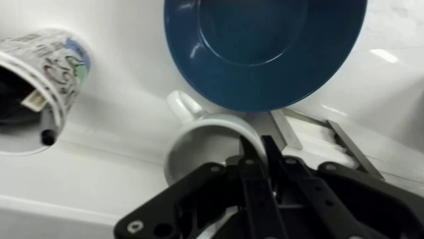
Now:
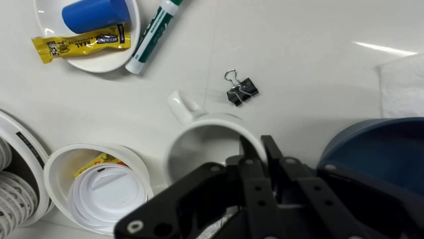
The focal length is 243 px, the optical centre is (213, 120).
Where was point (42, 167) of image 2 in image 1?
out of view
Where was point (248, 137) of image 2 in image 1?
moved
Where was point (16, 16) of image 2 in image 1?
out of view
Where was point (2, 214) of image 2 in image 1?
out of view
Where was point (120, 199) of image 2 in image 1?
out of view
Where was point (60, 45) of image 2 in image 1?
out of view
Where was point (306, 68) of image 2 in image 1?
out of view
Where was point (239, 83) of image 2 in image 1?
out of view
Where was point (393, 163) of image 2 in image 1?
[273, 22]
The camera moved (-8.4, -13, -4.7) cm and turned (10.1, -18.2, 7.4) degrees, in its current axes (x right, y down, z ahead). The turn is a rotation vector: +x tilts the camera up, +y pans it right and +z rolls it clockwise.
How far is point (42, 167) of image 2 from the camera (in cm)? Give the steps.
Match in image 1: out of view, so can't triangulate
Depth ≈ 38.0 cm
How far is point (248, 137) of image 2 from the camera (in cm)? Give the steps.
Match in image 1: it moved, so can't triangulate
Depth ≈ 15.2 cm
